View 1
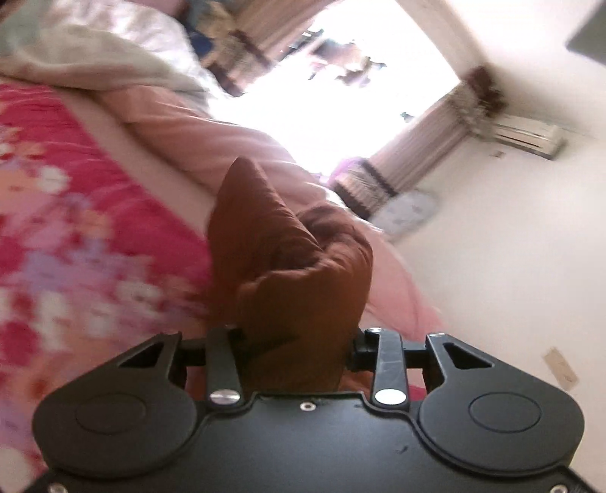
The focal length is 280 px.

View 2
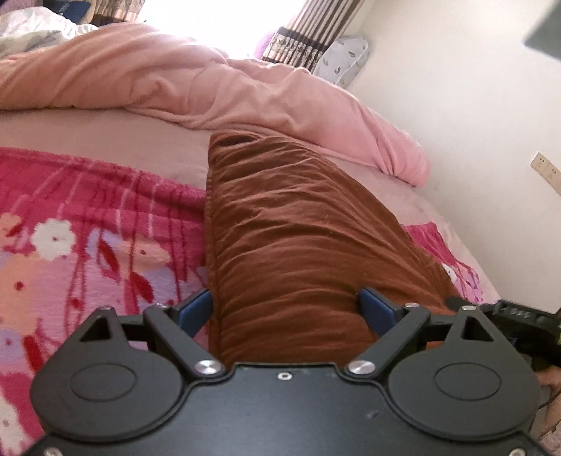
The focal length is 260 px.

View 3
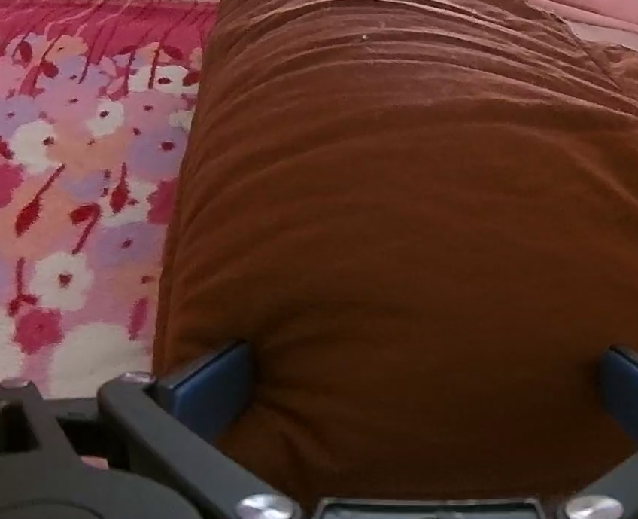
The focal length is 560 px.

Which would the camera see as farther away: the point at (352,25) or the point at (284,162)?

The point at (352,25)

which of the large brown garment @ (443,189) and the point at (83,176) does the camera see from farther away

The point at (83,176)

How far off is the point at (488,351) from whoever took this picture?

About 0.14 meters

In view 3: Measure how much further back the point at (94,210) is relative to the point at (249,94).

About 0.07 meters

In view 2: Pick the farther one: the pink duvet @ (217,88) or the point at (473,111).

The point at (473,111)

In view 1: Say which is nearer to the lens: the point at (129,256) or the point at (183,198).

The point at (129,256)

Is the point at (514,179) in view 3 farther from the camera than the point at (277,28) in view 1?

Nope

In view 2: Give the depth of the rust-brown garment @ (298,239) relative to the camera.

About 0.15 meters

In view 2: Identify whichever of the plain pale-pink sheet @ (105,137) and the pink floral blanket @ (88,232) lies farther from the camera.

The plain pale-pink sheet

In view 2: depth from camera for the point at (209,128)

About 0.47 meters

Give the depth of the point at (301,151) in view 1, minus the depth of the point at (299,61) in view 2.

0.71 meters

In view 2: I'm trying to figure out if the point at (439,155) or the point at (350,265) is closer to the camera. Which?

The point at (350,265)

